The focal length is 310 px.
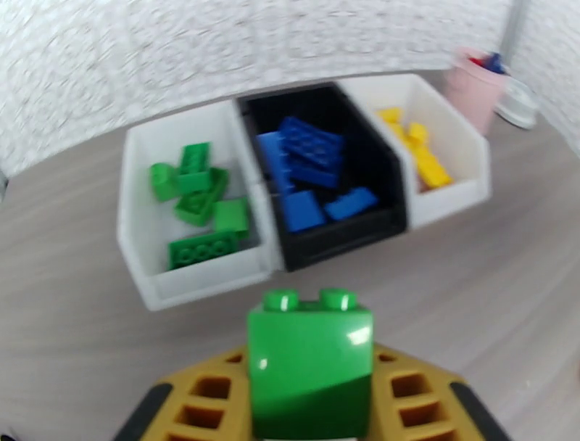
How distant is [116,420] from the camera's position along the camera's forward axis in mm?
171

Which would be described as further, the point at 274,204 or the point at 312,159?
the point at 312,159

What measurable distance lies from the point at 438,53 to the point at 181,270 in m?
0.634

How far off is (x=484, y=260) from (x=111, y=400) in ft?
1.316

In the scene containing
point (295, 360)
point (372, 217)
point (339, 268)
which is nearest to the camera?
point (295, 360)

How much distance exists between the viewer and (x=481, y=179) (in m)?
0.290

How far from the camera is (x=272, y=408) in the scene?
2.51 inches

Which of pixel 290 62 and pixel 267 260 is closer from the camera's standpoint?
pixel 267 260

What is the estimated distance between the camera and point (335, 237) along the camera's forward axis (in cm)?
24.8

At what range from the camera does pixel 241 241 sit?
289mm

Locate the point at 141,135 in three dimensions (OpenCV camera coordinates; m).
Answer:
(-0.172, -0.079, 0.276)

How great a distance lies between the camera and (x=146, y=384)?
0.654 ft

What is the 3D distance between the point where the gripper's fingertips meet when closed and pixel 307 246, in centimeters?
15.4

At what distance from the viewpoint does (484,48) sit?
56.0 centimetres

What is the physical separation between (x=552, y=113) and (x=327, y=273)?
687 mm

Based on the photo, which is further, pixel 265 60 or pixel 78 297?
pixel 265 60

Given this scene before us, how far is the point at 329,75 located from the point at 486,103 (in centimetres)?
28.2

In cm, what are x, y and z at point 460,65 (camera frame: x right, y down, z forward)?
(22.0, -20.5, 34.7)

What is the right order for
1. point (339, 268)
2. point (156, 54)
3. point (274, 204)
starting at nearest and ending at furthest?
1. point (274, 204)
2. point (339, 268)
3. point (156, 54)

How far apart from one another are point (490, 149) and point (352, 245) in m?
0.309

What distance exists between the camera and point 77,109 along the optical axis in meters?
0.363

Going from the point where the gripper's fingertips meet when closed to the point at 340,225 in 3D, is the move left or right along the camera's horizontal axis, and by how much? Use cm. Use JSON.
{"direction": "right", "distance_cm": 2.7}

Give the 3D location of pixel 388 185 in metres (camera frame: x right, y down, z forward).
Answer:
(0.076, -0.023, 0.268)

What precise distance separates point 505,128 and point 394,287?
39.3 cm

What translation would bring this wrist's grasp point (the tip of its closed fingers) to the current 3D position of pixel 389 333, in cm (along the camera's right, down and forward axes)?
(7.1, 5.8, 15.0)

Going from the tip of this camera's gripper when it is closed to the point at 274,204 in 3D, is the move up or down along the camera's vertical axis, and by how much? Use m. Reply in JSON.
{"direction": "up", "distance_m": 0.053}

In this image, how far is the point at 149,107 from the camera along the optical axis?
432 millimetres
